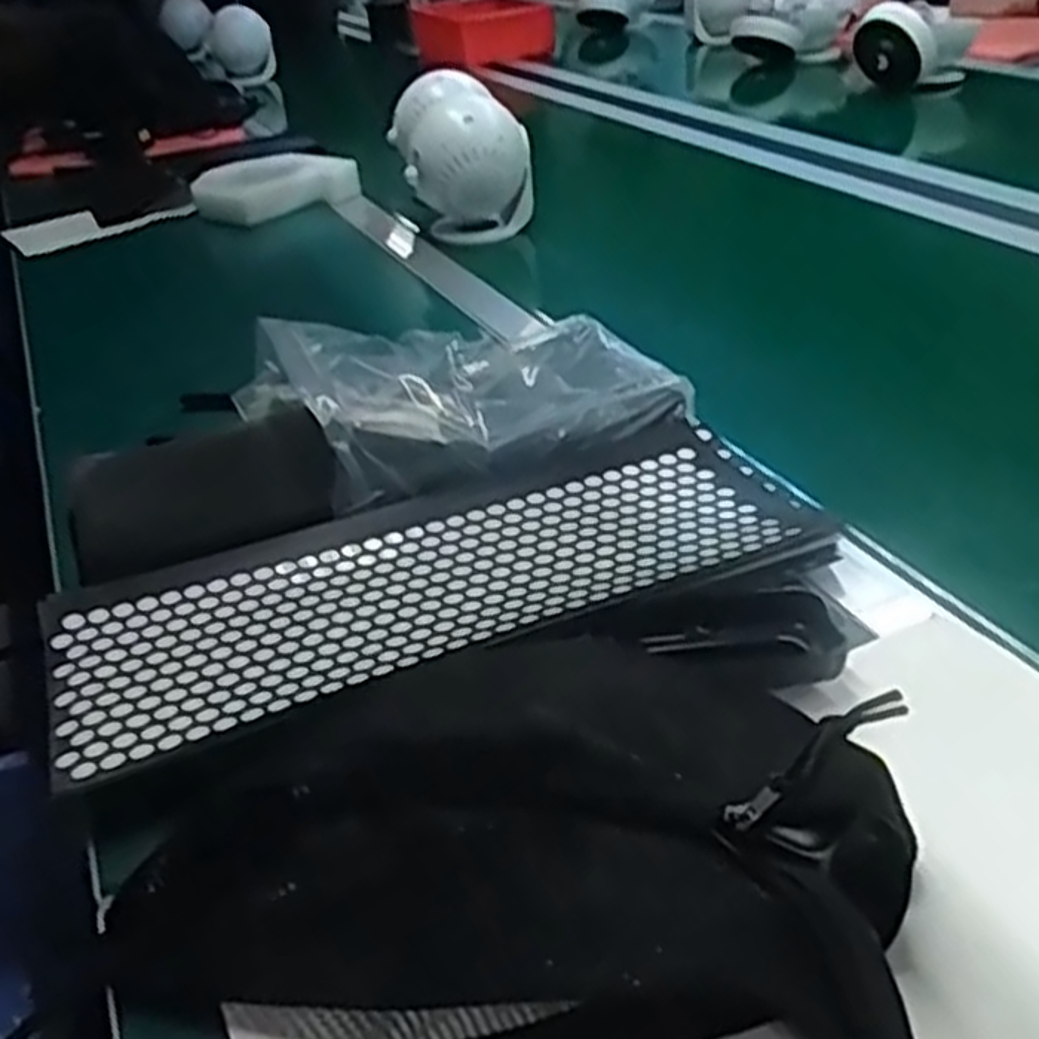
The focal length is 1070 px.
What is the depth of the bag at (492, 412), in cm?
66.8
